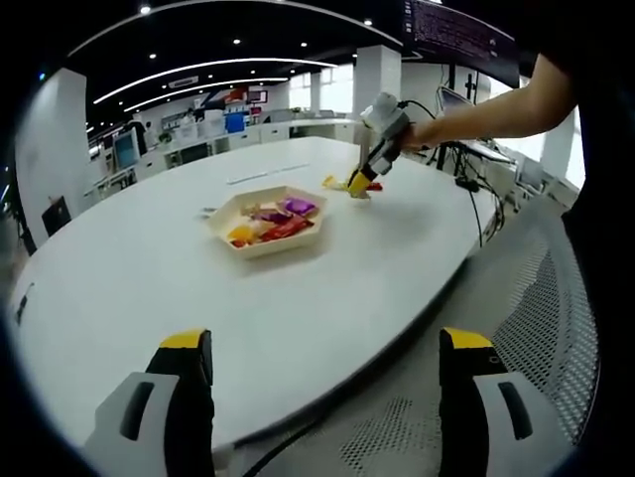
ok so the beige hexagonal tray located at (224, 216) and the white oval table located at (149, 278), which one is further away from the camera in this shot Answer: the beige hexagonal tray
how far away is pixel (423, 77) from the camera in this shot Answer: 328.9cm
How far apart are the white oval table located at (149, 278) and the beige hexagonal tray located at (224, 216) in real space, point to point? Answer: 18.2cm
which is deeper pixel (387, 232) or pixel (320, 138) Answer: pixel (320, 138)
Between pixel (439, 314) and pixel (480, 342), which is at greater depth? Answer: pixel (439, 314)
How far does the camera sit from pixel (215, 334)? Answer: 18.7cm
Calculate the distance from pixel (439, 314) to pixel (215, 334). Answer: 26.7cm
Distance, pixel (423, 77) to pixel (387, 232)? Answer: 521.9cm
